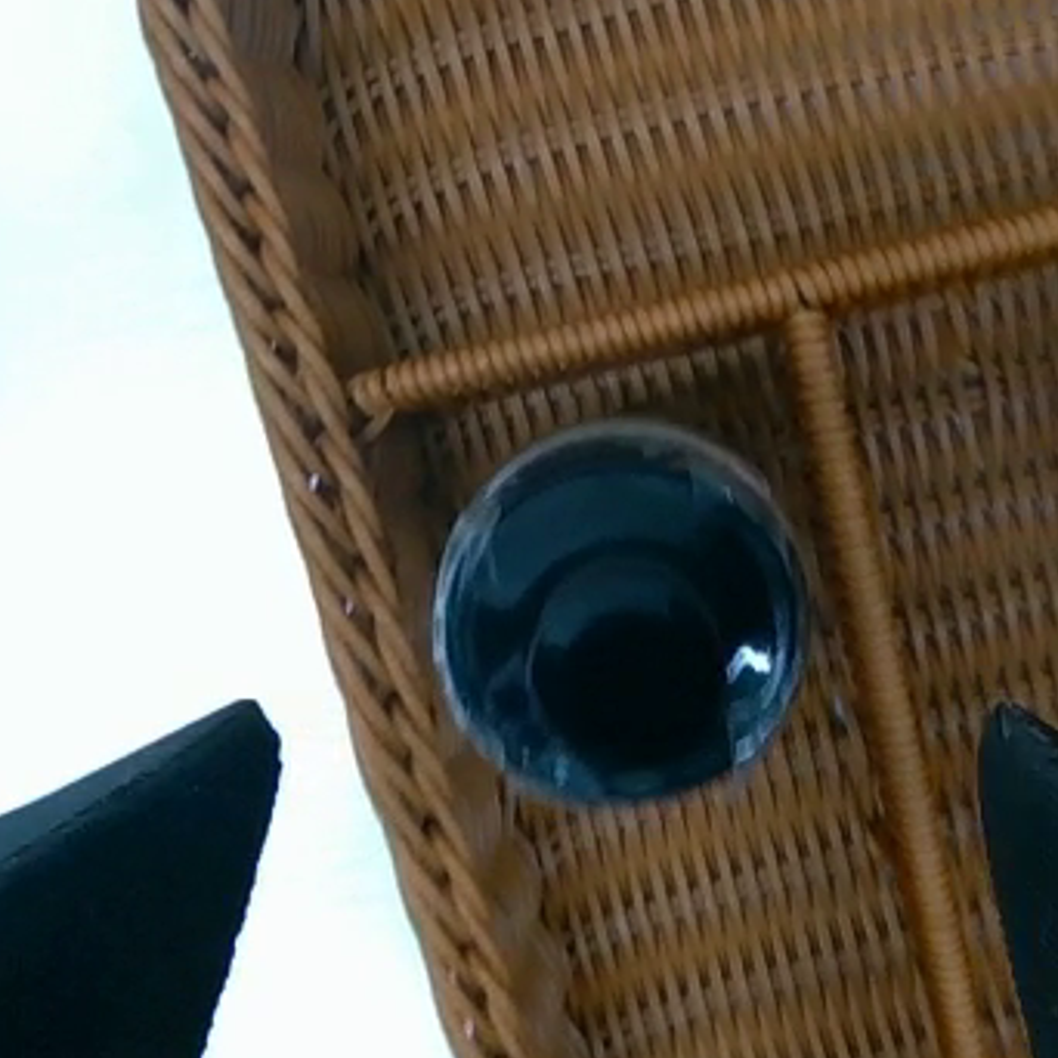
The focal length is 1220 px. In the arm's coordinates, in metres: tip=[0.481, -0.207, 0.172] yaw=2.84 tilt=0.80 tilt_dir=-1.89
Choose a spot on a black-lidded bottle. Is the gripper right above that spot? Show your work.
Black-lidded bottle: pixel (620, 610)
Where the gripper would land: (622, 688)
Offset right in the picture ≈ 0.000 m
Offset up in the picture ≈ 0.011 m
Picture right, in the arm's axes = (cos(yaw), sin(yaw)) = (cos(2.84), sin(2.84)) = (-0.955, 0.297)
Picture up, in the arm's axes = (-sin(yaw), cos(yaw)) = (-0.297, -0.955)
Move = offset right * picture right + offset up * picture up = 0.000 * (-0.955, 0.297) + 0.011 * (-0.297, -0.955) = (-0.003, -0.011) m
Target = tip + move = (0.481, -0.207) + (-0.003, -0.011) = (0.478, -0.218) m
Length of the move = sqrt((-0.003)^2 + (-0.011)^2) = 0.011 m
Lined up (within 0.02 m)? 0.011 < 0.02, so yes
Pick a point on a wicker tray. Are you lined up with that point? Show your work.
Wicker tray: pixel (607, 202)
Where the gripper would land: (622, 688)
Offset right in the picture ≈ -0.007 m
Offset up in the picture ≈ 0.093 m
Picture right, in the arm's axes = (cos(yaw), sin(yaw)) = (cos(2.84), sin(2.84)) = (-0.955, 0.297)
Picture up, in the arm's axes = (-sin(yaw), cos(yaw)) = (-0.297, -0.955)
Move = offset right * picture right + offset up * picture up = -0.007 * (-0.955, 0.297) + 0.093 * (-0.297, -0.955) = (-0.021, -0.091) m
Target = tip + move = (0.481, -0.207) + (-0.021, -0.091) = (0.460, -0.298) m
Length of the move = sqrt((-0.021)^2 + (-0.091)^2) = 0.093 m
Lined up (within 0.02 m)? 0.093 >= 0.02, so no
